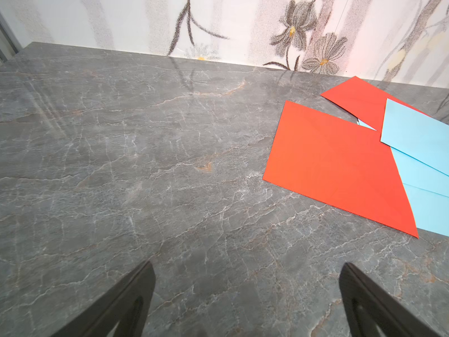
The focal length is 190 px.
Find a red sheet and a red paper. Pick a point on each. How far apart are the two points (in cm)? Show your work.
Red sheet: pixel (355, 95), depth ≈ 41.5 cm
Red paper: pixel (330, 160), depth ≈ 26.9 cm
Offset in the image plane ≈ 18.4 cm
Depth offset = 41.5 - 26.9 = 14.6 cm
Total distance = √(offset in the image plane² + depth offset²) = √(18.4² + 14.6²) = 23.5 cm
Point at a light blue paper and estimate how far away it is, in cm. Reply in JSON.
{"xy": [444, 215], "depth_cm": 24.1}
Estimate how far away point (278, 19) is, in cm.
38.6
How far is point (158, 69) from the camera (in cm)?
34.5
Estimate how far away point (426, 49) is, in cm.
46.8
